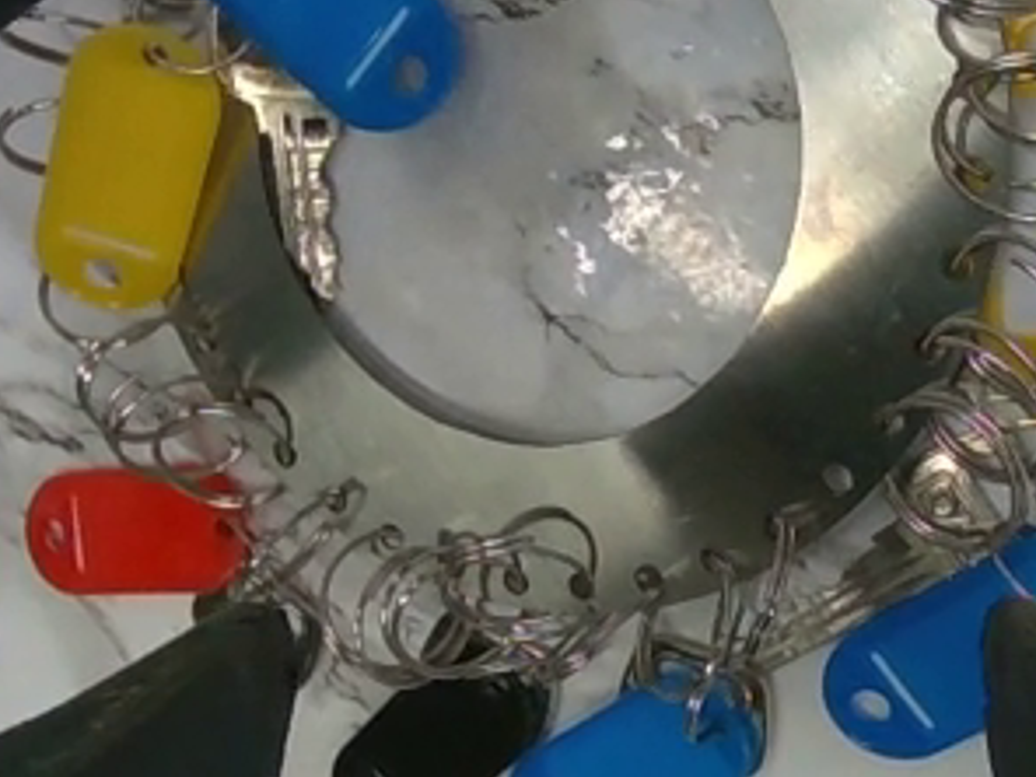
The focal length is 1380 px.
Q: Could you tell me how far apart the blue key at [337, 5] and the red tag at [110, 530] really are?
A: 0.104 m.
Q: Which sits further from the lens, the yellow tag at [134, 134] or the red tag at [110, 530]?
A: The red tag.
Q: Is the width of the yellow tag at [134, 134] above 0.05 m? (yes/no)
A: No.
Q: Could a parallel gripper set to 0.0091 m close around the red tag at [110, 530]? (yes/no)
A: No.
Q: Depth of the blue key at [337, 5] from the viewer?
A: 0.192 m.
